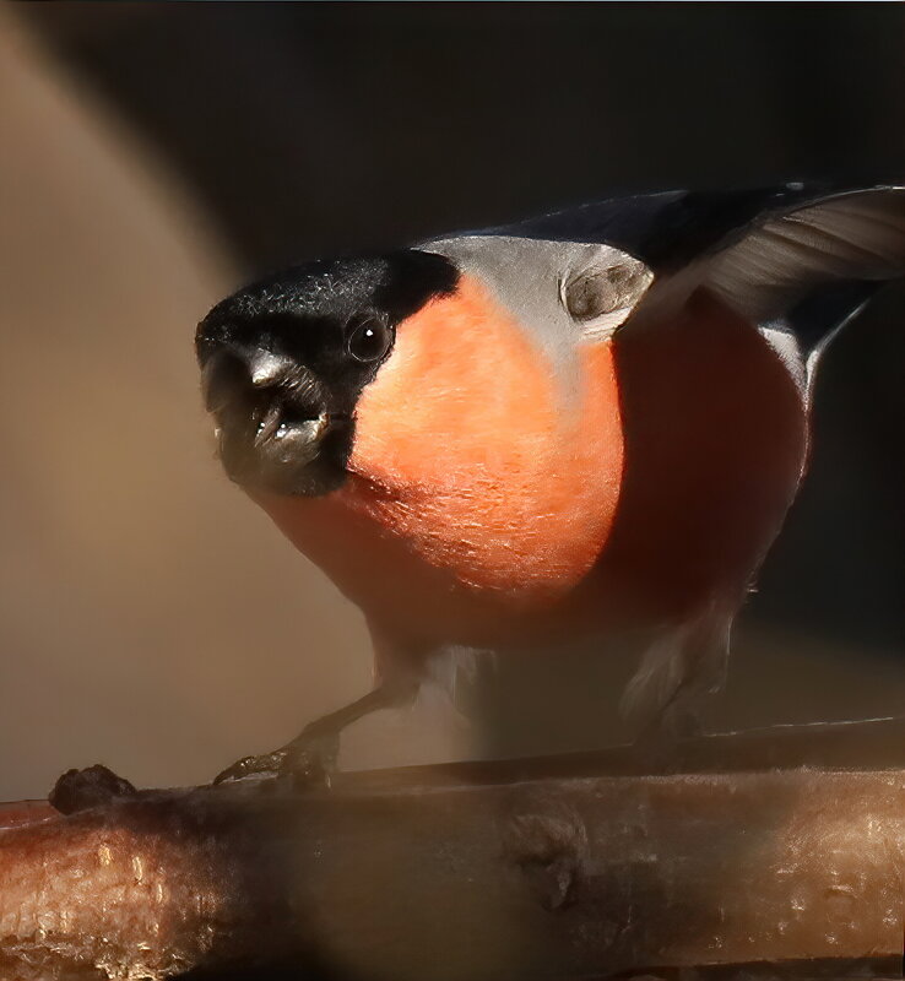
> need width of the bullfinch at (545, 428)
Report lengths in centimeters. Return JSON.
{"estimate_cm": 6.9}
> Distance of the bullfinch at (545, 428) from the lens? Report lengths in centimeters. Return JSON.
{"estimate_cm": 25.7}
